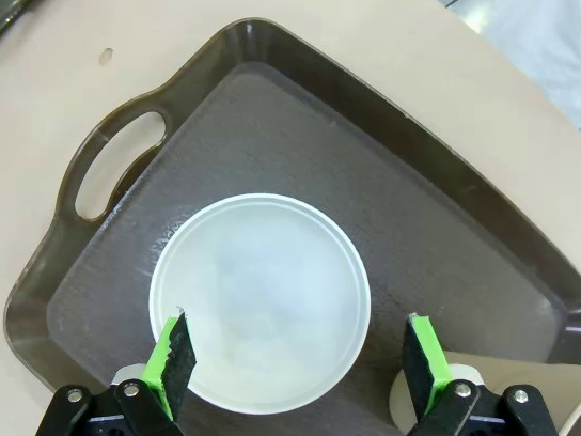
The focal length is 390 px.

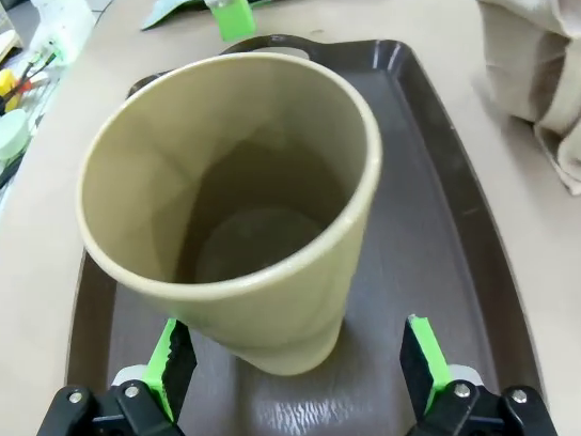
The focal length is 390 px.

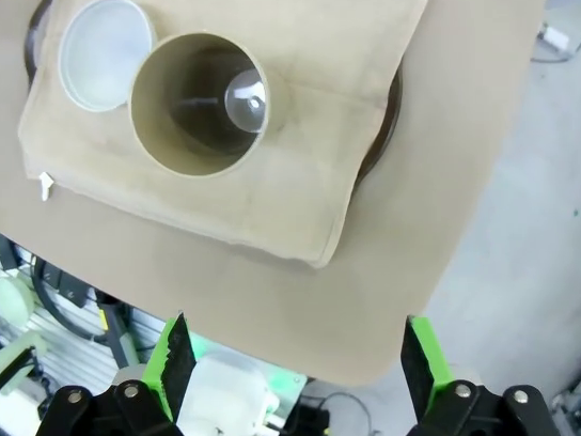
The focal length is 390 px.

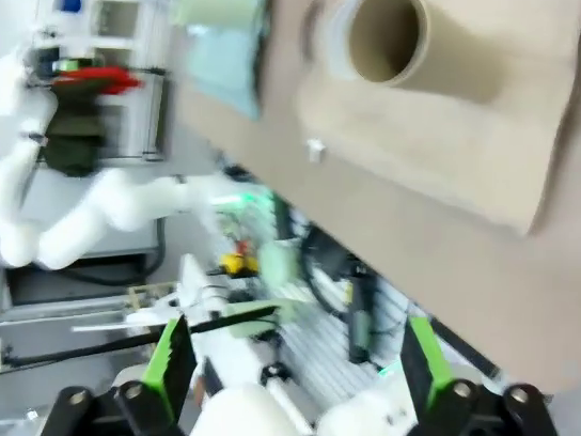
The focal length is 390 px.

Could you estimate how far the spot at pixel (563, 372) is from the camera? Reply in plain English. Depth: 30.6 centimetres.
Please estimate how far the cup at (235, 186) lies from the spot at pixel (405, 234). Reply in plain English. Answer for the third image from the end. Looks like 15.0 centimetres.
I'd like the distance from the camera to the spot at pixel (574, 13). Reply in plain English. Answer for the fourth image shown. The spot at pixel (574, 13) sits about 25.1 centimetres away.
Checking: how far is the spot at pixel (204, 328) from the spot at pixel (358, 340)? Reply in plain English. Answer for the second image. About 14.6 centimetres apart.
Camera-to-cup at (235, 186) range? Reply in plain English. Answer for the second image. Around 14.9 centimetres.
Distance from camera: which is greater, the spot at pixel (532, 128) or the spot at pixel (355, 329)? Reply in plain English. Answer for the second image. Farther: the spot at pixel (532, 128)
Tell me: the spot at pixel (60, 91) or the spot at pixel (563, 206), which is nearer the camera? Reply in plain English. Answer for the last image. Pretty sure it's the spot at pixel (563, 206).
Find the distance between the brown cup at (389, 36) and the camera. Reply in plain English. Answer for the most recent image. It's roughly 32.7 centimetres from the lens.
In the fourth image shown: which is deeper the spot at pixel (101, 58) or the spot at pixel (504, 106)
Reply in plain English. I'd go with the spot at pixel (101, 58).
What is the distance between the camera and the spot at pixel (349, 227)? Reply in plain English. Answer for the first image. I'd estimate 25.6 centimetres.
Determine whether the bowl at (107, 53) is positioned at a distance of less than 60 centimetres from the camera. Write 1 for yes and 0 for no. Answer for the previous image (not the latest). 1
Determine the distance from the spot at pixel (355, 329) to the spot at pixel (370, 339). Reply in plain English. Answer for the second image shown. I'd say 1.1 centimetres.
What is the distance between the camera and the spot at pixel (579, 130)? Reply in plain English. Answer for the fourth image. Close to 28.6 centimetres.
